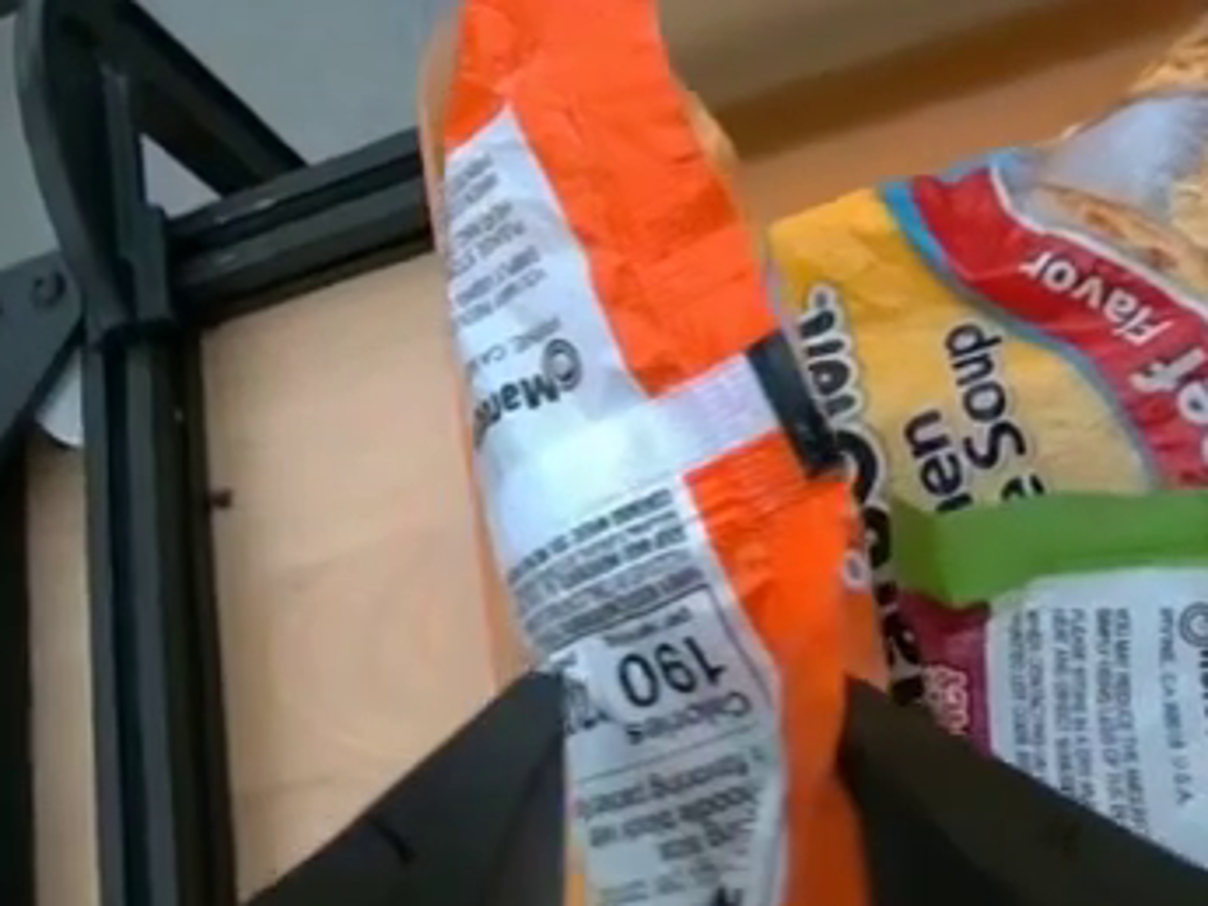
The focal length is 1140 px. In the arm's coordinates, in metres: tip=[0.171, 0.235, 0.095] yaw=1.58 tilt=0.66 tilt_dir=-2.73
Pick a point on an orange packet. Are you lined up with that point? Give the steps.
Orange packet: pixel (611, 425)
Spot straight below the gripper: (670, 705)
Gap right in the image: about -0.001 m
Gap up in the image: about 0.023 m
Image right, in the arm's axes = (cos(yaw), sin(yaw)) = (cos(1.58), sin(1.58)) = (-0.009, 1.000)
Image up, in the arm's axes = (-sin(yaw), cos(yaw)) = (-1.000, -0.009)
Move = gap right * image right + gap up * image up = -0.001 * (-0.009, 1.000) + 0.023 * (-1.000, -0.009) = (-0.023, -0.001) m
New position = tip + move = (0.171, 0.235) + (-0.023, -0.001) = (0.148, 0.234) m
Length of the move = sqrt((-0.023)^2 + (-0.001)^2) = 0.023 m
Lined up (within 0.02 m)? 0.023 >= 0.02, so no
